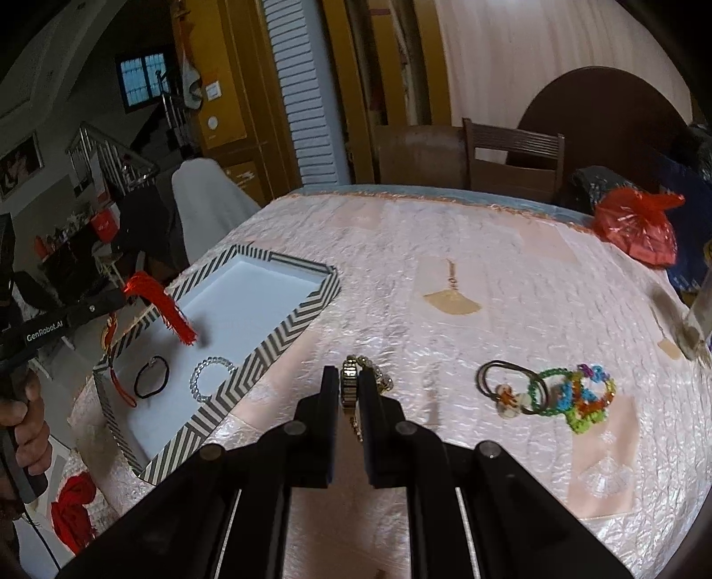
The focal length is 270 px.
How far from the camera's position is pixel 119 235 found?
78.4 cm

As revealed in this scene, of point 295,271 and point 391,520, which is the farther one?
point 295,271

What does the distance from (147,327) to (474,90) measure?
4.235 feet

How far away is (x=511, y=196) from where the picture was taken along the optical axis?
2.531ft

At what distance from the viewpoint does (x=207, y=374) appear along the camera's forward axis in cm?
28.5

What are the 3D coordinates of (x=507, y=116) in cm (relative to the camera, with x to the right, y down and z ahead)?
(67.4, -77.3, 76.5)

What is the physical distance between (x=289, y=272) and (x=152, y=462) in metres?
0.31

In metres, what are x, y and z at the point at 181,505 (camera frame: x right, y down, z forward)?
(-0.039, 0.048, 0.043)

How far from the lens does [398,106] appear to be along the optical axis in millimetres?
833

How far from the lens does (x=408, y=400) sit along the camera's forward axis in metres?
0.23

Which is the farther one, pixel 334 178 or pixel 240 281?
pixel 334 178

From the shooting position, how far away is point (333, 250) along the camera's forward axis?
448mm

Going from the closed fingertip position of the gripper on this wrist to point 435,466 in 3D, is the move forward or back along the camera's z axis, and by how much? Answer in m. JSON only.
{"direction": "back", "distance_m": 0.071}

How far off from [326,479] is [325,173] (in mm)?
1274

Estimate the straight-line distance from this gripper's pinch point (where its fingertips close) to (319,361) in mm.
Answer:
154

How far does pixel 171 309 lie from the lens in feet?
0.80

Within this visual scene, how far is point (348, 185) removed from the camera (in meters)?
0.70

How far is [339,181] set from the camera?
46.50 inches

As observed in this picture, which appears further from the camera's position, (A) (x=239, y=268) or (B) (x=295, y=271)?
(A) (x=239, y=268)

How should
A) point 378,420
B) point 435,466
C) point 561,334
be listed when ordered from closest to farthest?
point 435,466
point 378,420
point 561,334

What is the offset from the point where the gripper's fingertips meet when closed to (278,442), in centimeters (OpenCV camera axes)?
(-2.0, 0.4, -5.8)

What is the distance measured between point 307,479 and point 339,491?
0.15m

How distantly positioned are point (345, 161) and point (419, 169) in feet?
1.35

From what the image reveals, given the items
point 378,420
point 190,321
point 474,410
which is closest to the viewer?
point 378,420

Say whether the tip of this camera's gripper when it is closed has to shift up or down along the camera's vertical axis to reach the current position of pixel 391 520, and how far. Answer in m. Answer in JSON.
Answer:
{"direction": "down", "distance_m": 0.126}

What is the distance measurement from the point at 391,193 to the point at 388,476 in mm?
635

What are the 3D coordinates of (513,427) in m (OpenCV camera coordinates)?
(0.150, 0.108, 0.190)
